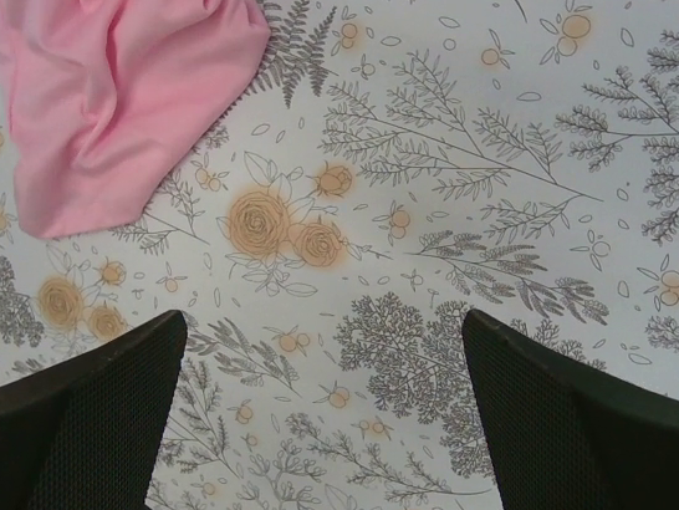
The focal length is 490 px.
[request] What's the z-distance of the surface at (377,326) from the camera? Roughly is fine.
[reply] About 12 inches
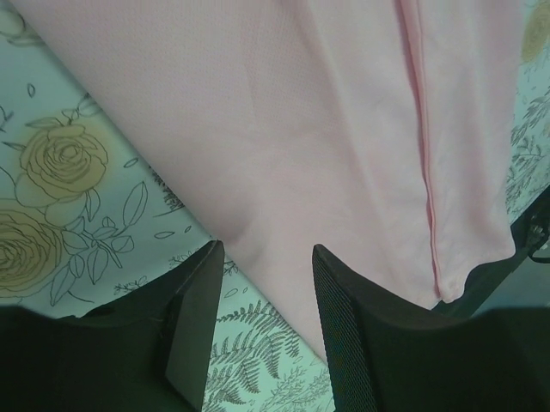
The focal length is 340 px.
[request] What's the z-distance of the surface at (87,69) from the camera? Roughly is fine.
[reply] About 4 inches
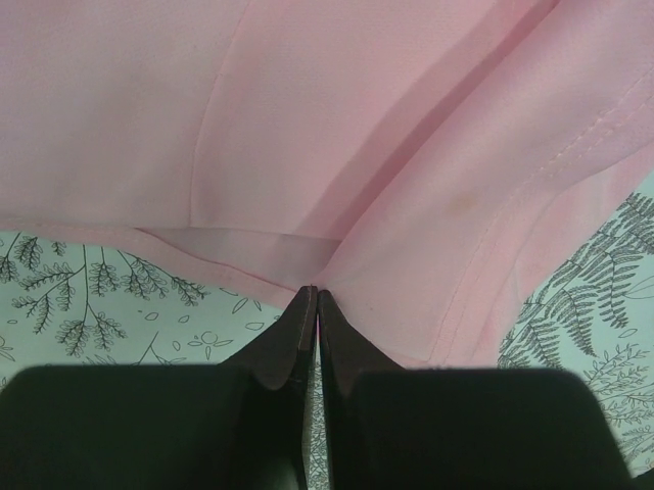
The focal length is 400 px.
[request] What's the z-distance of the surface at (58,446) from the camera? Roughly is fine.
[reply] About 1 inch
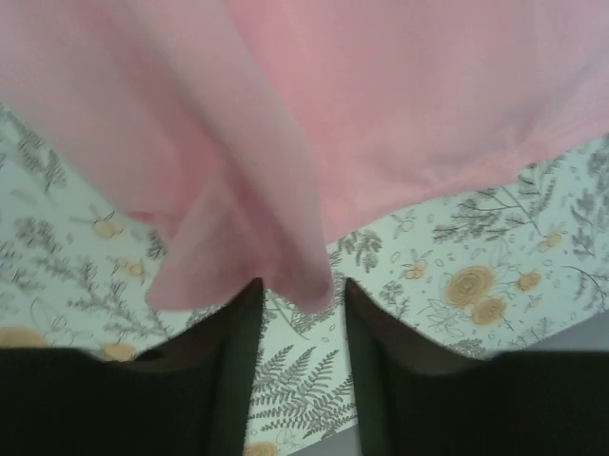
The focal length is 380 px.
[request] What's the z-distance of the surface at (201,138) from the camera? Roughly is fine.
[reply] About 7 inches
